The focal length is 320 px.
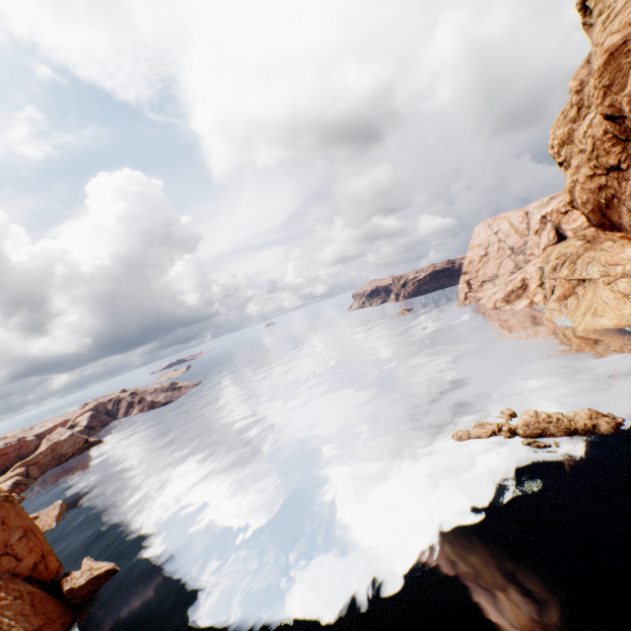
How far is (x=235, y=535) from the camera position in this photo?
3859cm

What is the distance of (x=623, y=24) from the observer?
18.4m

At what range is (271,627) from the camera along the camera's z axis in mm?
26172

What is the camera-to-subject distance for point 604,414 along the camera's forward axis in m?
35.8

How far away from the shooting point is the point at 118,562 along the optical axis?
41.5m

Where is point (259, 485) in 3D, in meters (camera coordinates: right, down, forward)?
(-8.41, 25.67, 47.62)

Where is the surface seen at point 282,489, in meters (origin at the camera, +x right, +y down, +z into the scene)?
(-4.67, 24.60, 44.59)

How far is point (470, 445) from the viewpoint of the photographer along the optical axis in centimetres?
3981

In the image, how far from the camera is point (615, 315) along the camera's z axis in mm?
58000

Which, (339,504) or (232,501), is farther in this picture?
(232,501)

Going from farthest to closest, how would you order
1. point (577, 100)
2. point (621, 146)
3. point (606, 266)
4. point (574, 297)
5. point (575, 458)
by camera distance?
point (574, 297) > point (606, 266) > point (575, 458) > point (577, 100) > point (621, 146)

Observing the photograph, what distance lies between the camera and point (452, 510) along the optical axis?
31.2 metres

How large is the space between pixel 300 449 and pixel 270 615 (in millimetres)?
27289

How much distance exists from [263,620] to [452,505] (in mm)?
20061

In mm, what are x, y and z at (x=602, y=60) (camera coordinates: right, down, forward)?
(14660, -13001, 16094)

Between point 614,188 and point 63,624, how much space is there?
202 ft

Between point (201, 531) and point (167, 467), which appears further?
point (167, 467)

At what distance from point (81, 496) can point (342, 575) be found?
221ft

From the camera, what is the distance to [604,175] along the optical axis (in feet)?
61.8

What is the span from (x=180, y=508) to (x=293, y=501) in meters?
20.5

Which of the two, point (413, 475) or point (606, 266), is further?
point (606, 266)

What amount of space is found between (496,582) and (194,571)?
3067 cm

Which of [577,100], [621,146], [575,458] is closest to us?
[621,146]
